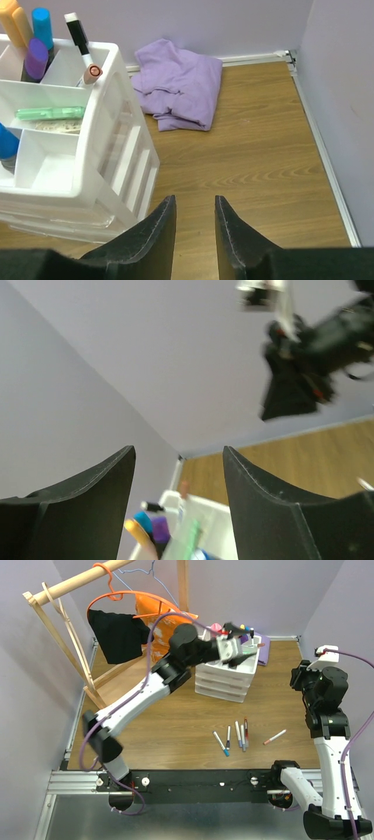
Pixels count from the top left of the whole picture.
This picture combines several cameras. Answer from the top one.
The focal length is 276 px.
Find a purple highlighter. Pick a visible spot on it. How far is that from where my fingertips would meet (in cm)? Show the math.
Where the fingertips would meet: pixel (194, 202), depth ≈ 14.9 cm
Purple highlighter: pixel (36, 57), depth ≈ 25.8 cm
Forward = object depth - fingertip depth = 25.8 - 14.9 = 10.9 cm
Right of the fingertips ≈ -15.5 cm
Down from the fingertips ≈ -12.4 cm
Straight-line distance = √(forward² + right² + down²) = √(10.9² + (-15.5)² + (-12.4)²) = 22.6 cm
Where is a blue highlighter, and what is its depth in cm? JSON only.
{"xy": [42, 22], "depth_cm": 26.4}
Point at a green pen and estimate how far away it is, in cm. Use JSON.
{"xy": [50, 113], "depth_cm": 29.8}
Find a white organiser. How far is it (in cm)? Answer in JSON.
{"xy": [120, 171], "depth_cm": 35.9}
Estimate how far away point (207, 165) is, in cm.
52.3
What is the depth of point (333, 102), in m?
0.550
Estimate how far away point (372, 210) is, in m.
0.464
